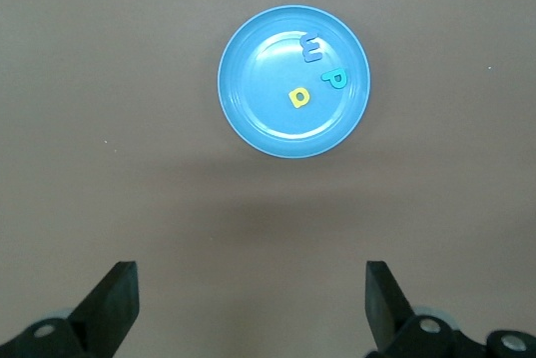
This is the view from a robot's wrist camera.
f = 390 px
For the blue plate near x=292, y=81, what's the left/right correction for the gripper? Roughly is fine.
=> Right 30 mm.
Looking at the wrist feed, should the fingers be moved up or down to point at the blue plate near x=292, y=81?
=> Up.
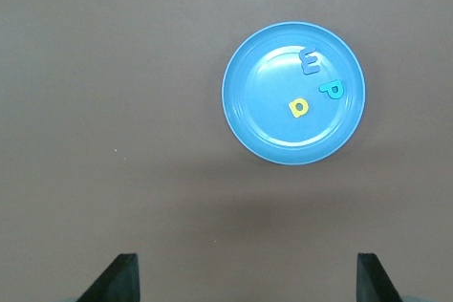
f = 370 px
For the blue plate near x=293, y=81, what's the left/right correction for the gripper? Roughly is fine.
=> Right 40 mm.
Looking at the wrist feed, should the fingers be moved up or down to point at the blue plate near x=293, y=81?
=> Up.
